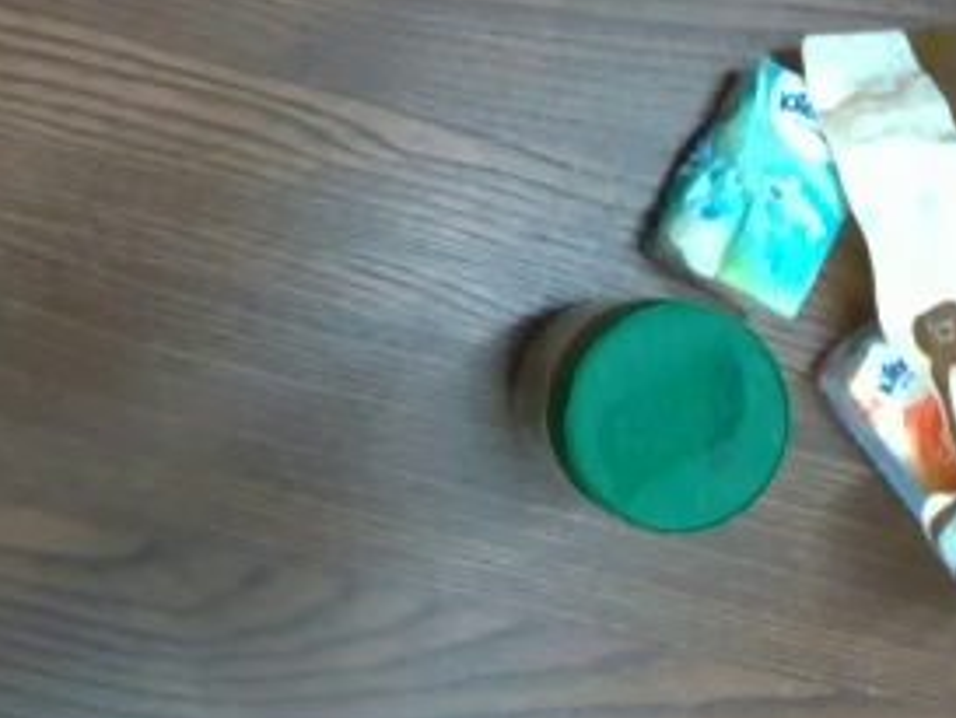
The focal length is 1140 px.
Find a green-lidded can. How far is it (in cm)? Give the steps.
Pixel: (656, 401)
Endpoints: (654, 302), (654, 527)
Span in the image = 527 − 302 = 225 px
Actual span ≈ 6.2 cm
Depth = focal length × actual span ÷ span in the image = 1140 × 6.2 ÷ 225 = 31.4 cm
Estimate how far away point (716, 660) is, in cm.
40.6
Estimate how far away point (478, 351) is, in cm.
39.4
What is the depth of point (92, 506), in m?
0.38
